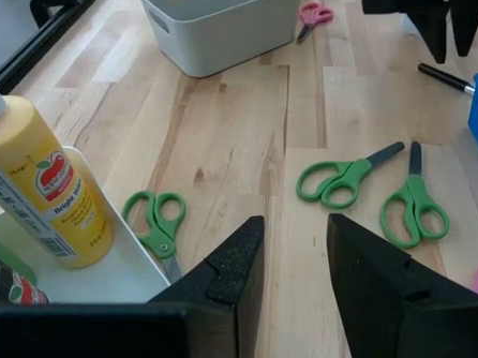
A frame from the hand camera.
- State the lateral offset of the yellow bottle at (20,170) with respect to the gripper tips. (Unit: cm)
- left 14.7 centimeters
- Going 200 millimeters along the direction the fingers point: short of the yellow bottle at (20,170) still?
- no
